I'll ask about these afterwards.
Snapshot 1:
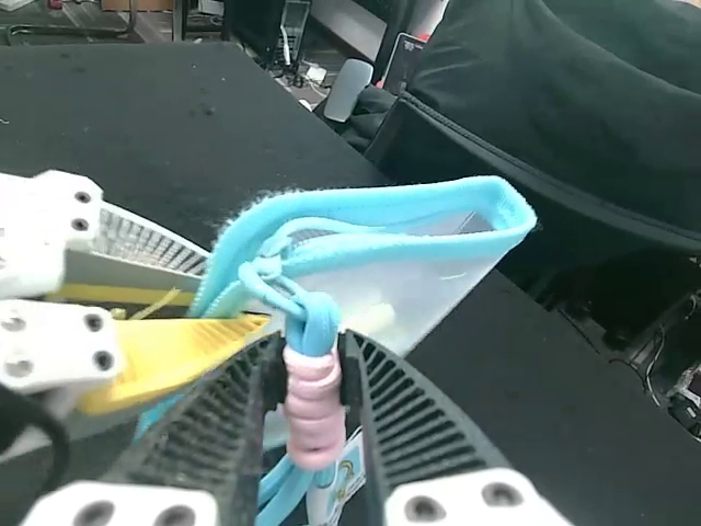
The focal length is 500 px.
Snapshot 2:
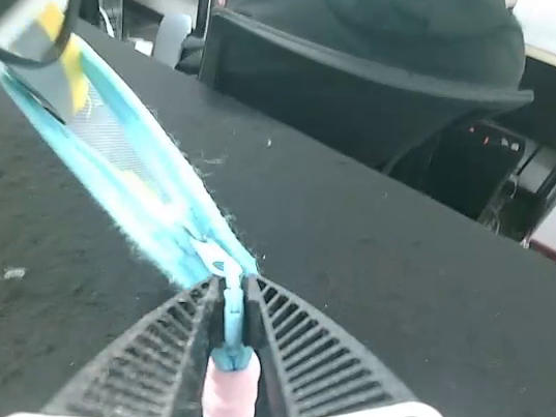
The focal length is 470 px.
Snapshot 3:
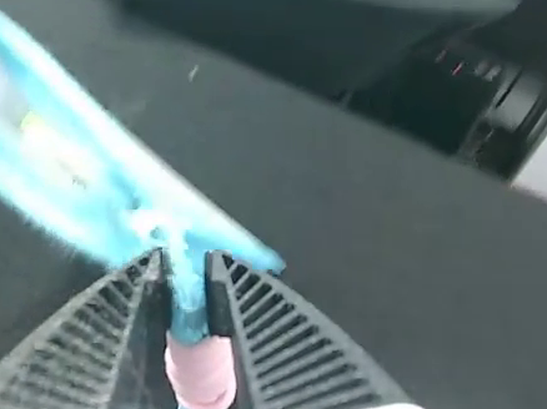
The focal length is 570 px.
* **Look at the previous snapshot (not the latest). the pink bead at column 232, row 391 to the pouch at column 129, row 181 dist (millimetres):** 88
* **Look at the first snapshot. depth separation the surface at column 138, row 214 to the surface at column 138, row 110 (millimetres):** 92
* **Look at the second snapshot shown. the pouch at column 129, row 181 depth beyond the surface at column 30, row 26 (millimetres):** 45
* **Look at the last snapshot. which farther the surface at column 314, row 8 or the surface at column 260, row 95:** surface at column 314, row 8
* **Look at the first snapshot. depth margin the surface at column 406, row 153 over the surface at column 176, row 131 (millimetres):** 98
